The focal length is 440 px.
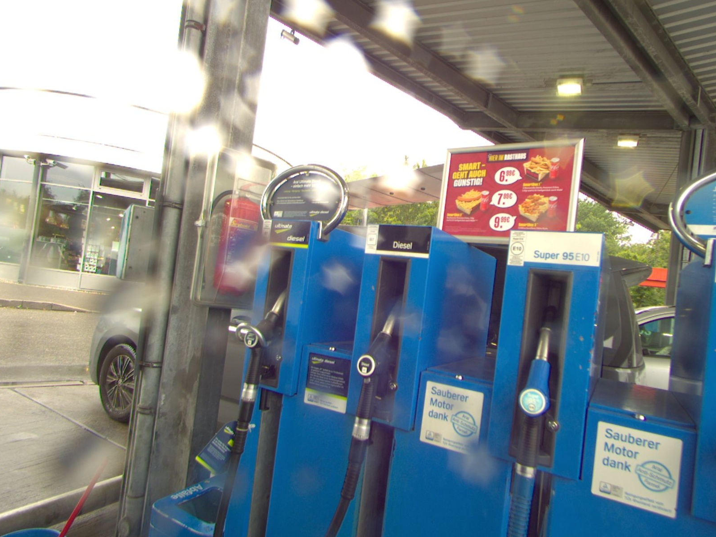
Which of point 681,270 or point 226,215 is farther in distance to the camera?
point 226,215

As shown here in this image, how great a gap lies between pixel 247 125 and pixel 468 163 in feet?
3.38

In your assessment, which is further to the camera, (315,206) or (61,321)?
(61,321)

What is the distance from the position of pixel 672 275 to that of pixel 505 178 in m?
0.54

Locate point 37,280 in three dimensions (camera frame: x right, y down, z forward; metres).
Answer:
(-9.37, 0.34, 13.16)

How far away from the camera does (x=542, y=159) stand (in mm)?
1200

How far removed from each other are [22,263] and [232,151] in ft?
47.2

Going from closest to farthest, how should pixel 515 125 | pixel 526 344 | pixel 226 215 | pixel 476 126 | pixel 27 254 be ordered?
pixel 515 125 < pixel 476 126 < pixel 226 215 < pixel 526 344 < pixel 27 254

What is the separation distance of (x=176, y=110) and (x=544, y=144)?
5.18 feet

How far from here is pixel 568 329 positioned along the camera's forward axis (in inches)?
86.3

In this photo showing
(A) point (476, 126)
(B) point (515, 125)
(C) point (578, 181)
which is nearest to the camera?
(C) point (578, 181)

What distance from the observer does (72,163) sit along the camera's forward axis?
13.7m

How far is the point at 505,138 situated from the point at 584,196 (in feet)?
1.04

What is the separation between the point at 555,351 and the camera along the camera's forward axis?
2.19 meters

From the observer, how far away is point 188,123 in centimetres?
204

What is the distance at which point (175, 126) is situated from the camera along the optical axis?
2127mm

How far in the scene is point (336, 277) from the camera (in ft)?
4.63

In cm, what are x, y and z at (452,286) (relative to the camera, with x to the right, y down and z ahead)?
(27, 5, 127)

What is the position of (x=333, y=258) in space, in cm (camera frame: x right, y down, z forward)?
(-8, -3, 146)

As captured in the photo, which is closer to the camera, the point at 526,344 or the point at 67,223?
the point at 526,344

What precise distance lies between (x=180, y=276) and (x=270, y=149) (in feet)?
2.25

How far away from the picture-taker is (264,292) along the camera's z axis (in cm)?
196

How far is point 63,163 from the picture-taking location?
45.1 feet
